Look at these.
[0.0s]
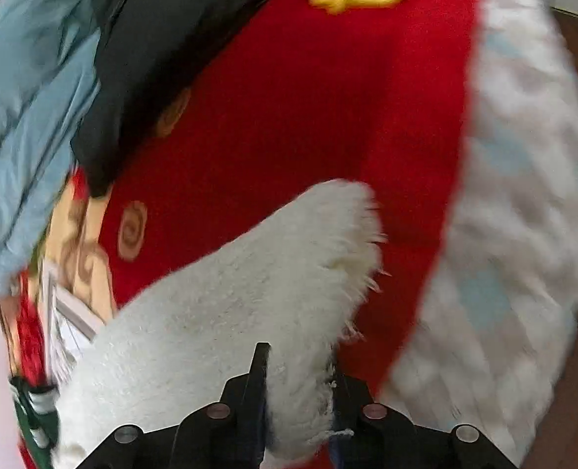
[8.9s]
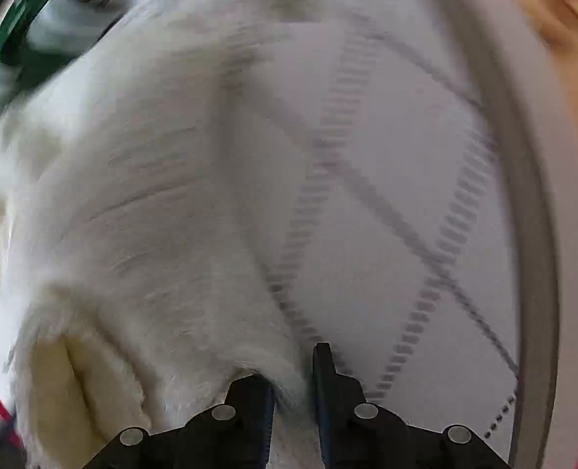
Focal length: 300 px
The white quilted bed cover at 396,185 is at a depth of 4.5 in.
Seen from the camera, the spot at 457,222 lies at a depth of 4.1 in.
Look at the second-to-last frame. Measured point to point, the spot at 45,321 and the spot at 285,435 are 17.4 in apart.
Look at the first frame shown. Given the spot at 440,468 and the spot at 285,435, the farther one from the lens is the spot at 285,435.
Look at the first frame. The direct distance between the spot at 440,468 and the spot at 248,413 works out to 2.0 in.
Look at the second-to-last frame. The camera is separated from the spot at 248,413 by 2.7 in.
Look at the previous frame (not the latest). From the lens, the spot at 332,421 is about 2.7 in away.
